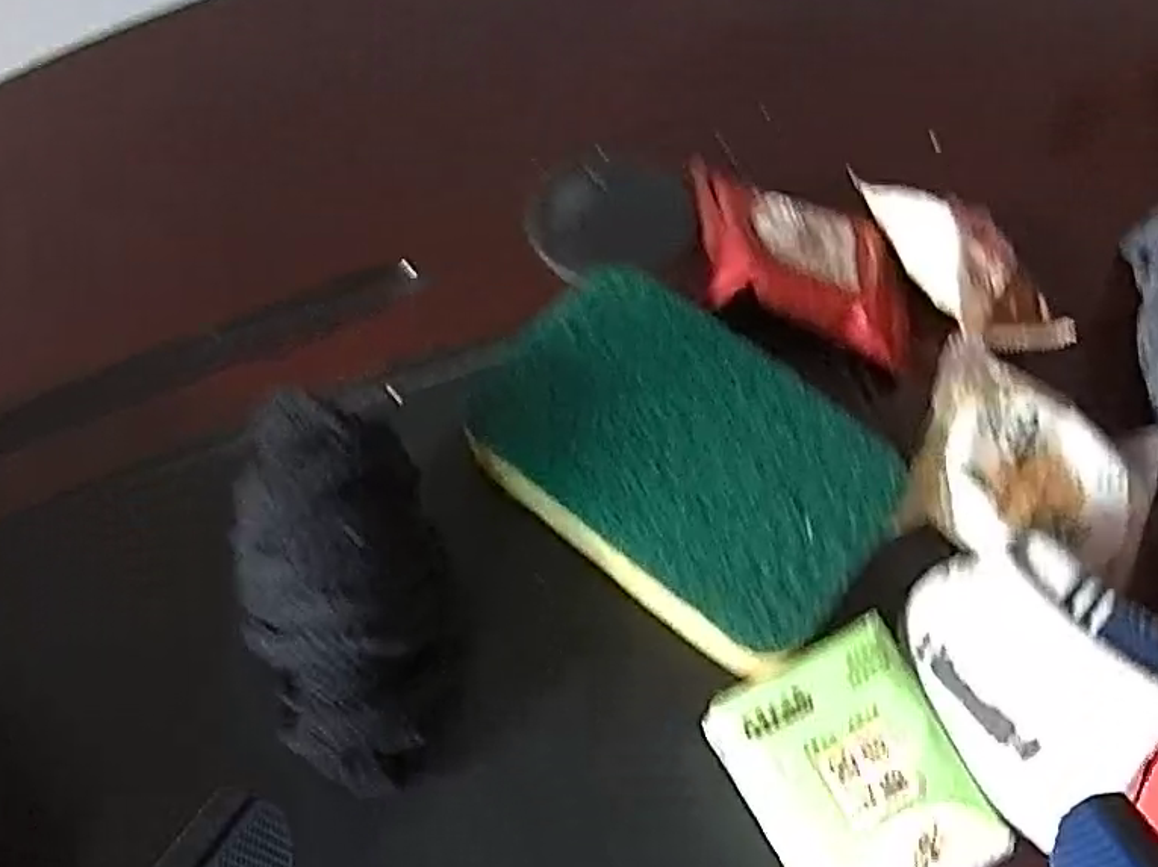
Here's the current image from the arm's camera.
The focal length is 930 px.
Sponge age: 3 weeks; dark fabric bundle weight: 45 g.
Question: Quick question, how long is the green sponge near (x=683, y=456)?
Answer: 4.5 inches

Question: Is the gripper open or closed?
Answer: It looks open, with its tips far apart at the bottom corners.

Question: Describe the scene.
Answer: Assorted items lie on a dark reddish-brown and black surface. A green and yellow scouring sponge is in the middle, with a dark bundle of fabric to its left. Several packets, including a red one and a light green one, and a white item with a dark mark are on the right.

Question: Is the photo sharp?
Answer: No, it is noticeably blurred, as if the camera was moving.

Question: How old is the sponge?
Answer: 3 weeks

